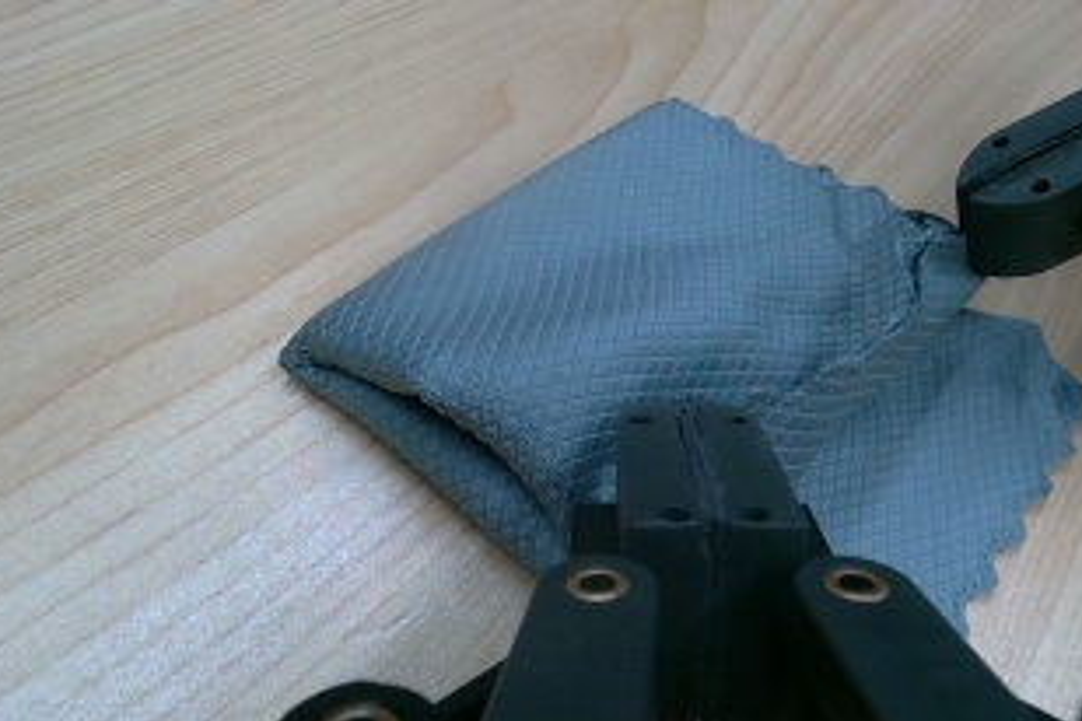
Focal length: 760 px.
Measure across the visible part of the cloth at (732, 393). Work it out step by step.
Actual span ~ 13.0 cm
Endpoints: (419, 249), (1020, 525)
Span in pixels = sqrt((1020 - 419)**2 + (525 - 249)**2) = 661 px
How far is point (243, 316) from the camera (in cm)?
14.6
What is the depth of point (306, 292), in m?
0.152
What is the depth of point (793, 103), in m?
0.222
